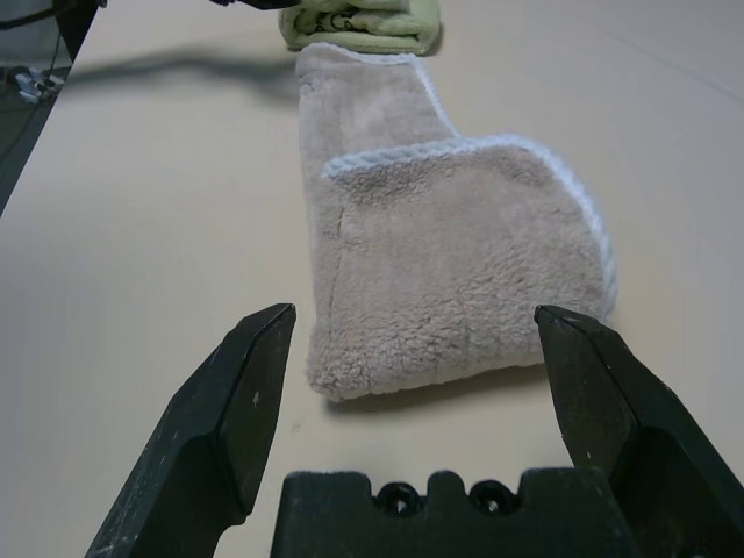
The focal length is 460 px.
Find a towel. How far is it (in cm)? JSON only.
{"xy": [363, 26], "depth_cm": 46.4}
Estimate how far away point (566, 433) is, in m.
0.101
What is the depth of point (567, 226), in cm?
19.3
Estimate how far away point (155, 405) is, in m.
0.190
